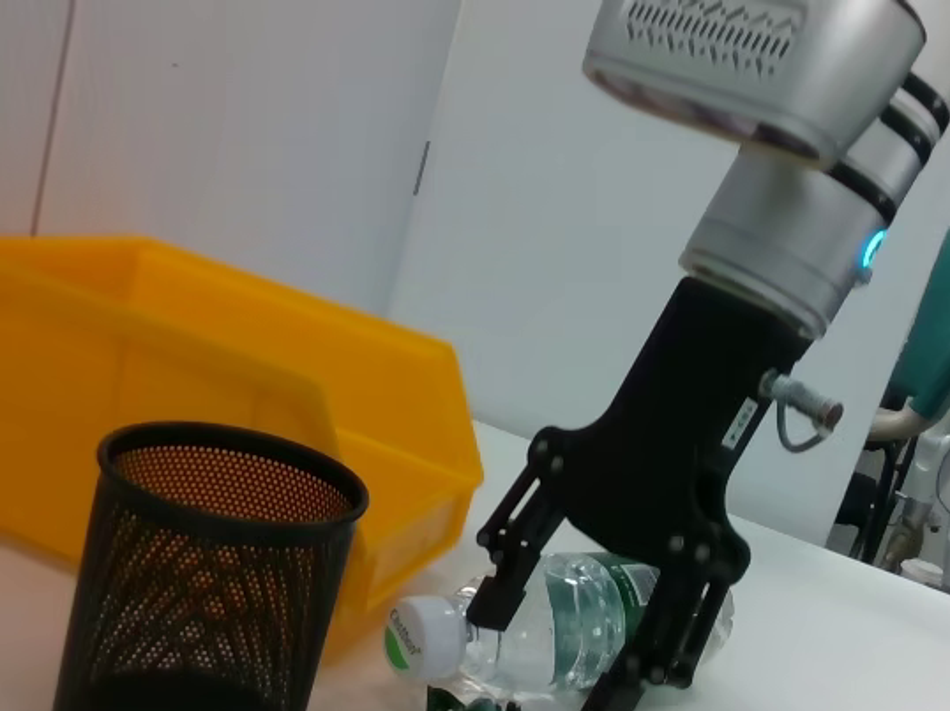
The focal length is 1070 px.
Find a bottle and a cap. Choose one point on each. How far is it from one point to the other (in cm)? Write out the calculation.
Bottle: at (587, 598), depth ≈ 46.1 cm
Cap: at (426, 634), depth ≈ 41.6 cm
Offset in the image plane ≈ 6.4 cm
Depth offset = 46.1 - 41.6 = 4.5 cm
Straight-line distance = sqrt(offset in the image plane^2 + depth offset^2) = sqrt(6.4^2 + 4.5^2) = 7.8 cm
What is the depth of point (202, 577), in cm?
31.1
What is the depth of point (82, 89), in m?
0.496
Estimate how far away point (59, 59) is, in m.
0.476
